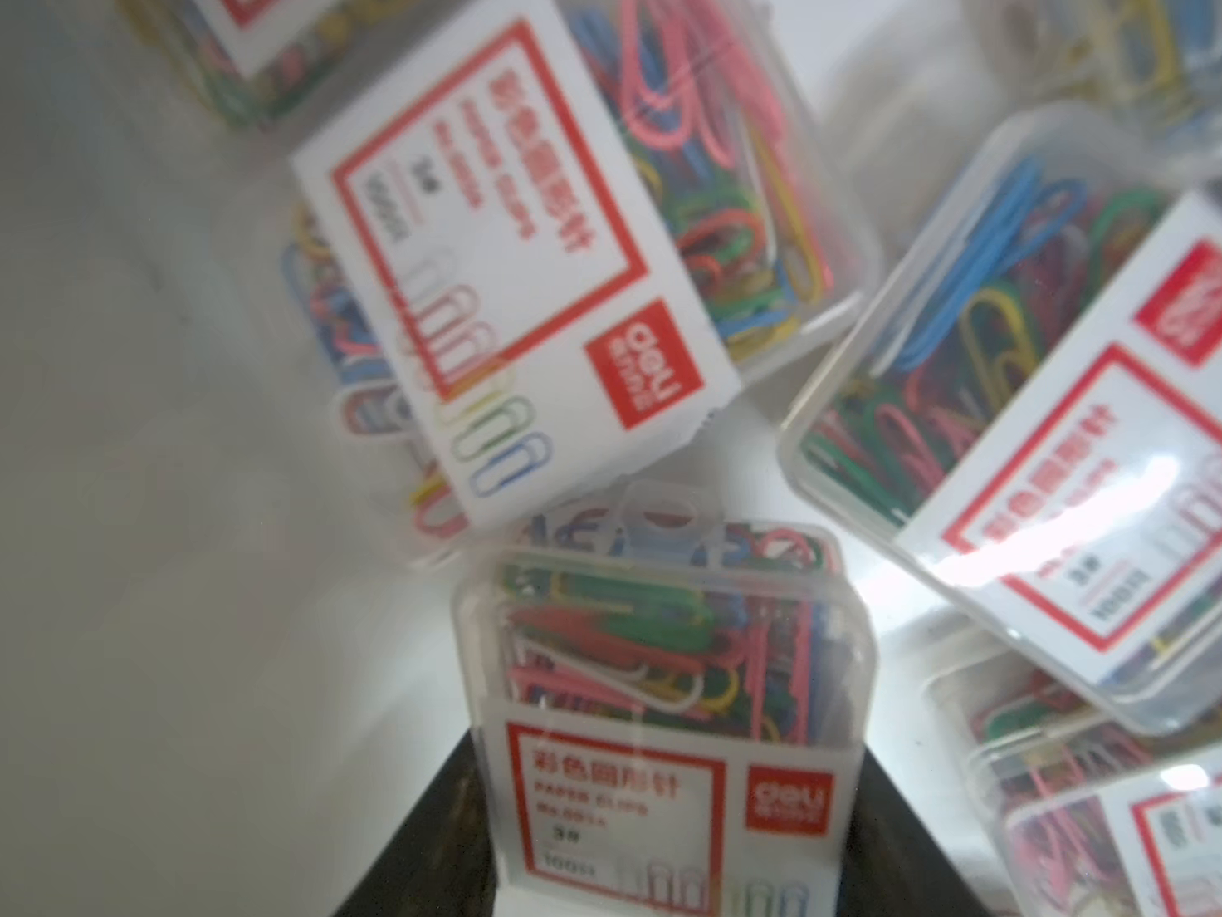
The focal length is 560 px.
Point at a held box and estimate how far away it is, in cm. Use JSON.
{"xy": [663, 691], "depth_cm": 6.8}
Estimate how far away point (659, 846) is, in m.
0.07
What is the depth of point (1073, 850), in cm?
8.9
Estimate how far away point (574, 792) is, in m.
0.07
